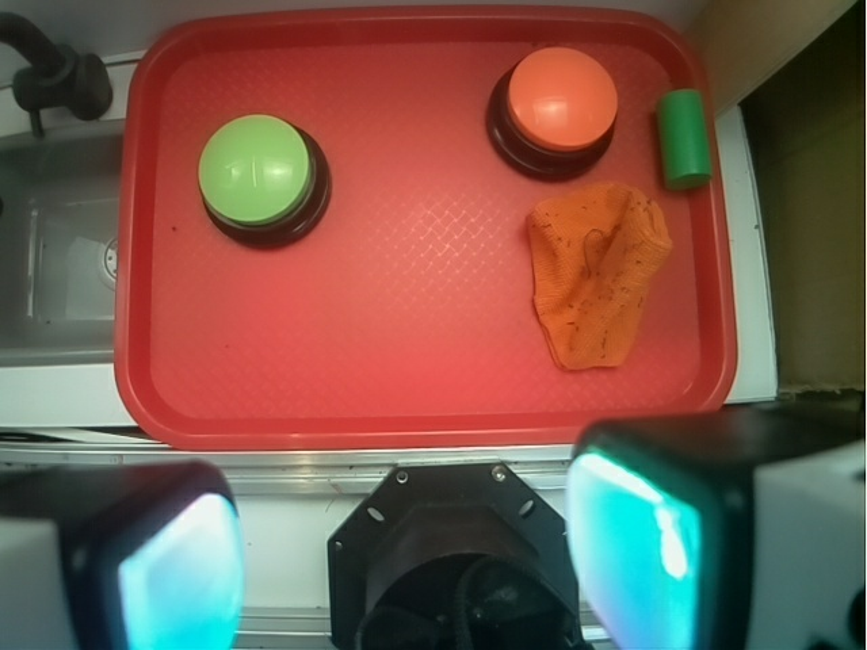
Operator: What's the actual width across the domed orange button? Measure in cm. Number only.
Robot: 7.3
